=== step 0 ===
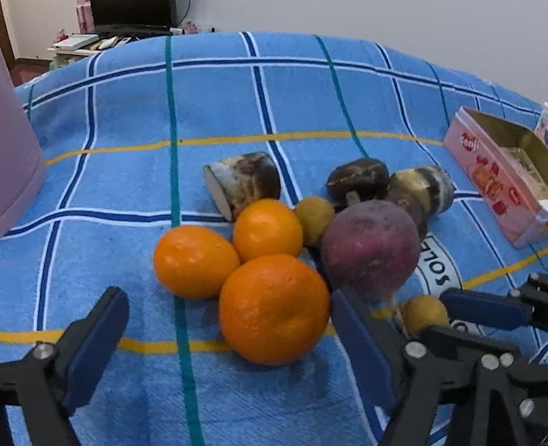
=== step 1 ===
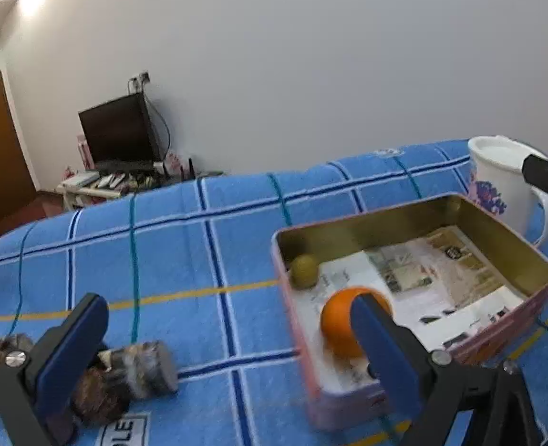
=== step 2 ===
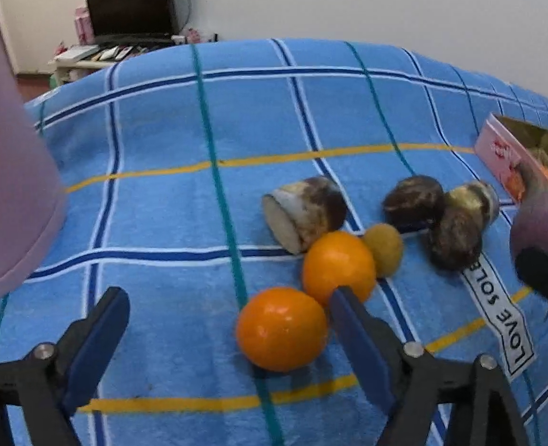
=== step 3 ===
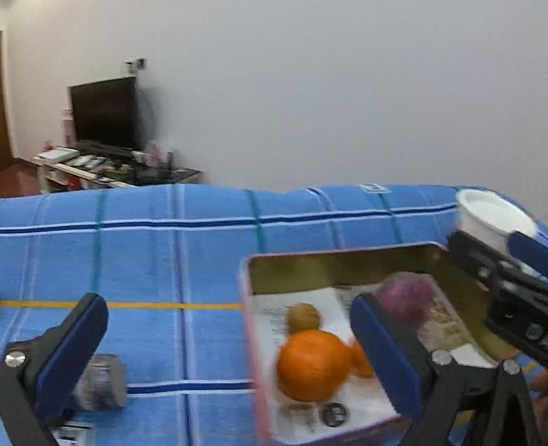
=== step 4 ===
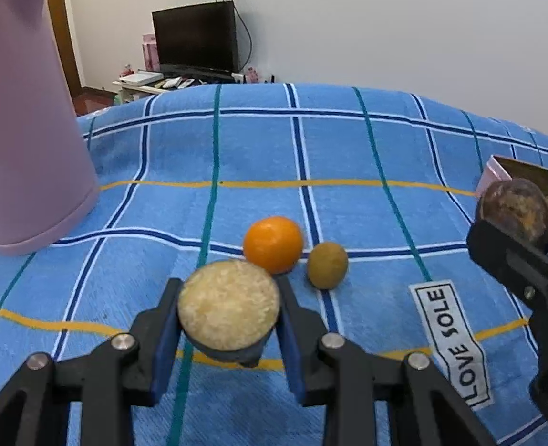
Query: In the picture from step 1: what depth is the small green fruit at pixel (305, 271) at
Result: Depth: 23.4 cm.
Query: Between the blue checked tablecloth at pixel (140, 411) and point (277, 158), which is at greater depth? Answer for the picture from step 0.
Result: Looks like point (277, 158).
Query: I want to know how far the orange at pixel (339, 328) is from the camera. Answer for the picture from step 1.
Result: Maybe 16.5 cm.
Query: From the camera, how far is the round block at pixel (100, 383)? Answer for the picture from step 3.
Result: About 12.7 cm.
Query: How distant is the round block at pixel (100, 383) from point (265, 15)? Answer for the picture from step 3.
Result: I'd say 139.8 cm.
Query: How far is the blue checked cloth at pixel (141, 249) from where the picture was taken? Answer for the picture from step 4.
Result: I'd say 18.0 cm.
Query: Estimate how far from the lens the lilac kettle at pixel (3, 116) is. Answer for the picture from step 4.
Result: The camera is 12.4 cm from the lilac kettle at pixel (3, 116).
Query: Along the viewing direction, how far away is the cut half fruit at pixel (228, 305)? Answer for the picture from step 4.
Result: I'd say 9.7 cm.
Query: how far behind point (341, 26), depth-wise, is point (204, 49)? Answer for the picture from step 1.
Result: 30.0 cm farther.
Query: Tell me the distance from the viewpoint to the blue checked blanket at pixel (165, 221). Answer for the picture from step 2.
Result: It's 16.5 cm away.
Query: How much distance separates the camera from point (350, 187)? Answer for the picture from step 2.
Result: It's about 20.5 cm away.
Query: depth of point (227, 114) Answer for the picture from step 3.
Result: About 136.3 cm.
